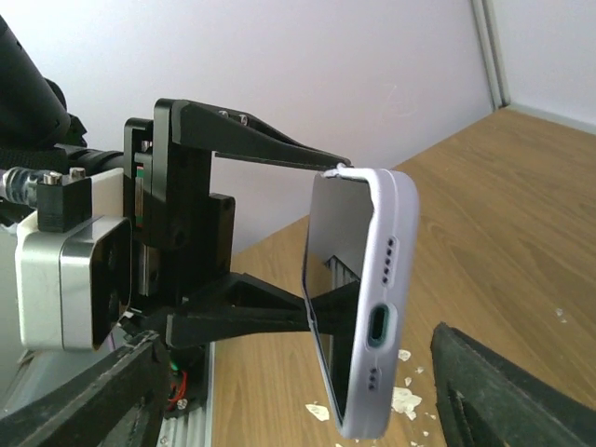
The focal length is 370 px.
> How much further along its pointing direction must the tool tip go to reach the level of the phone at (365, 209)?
1.5 cm
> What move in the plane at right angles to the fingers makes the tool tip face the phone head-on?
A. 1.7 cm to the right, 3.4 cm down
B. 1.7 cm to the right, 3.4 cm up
B
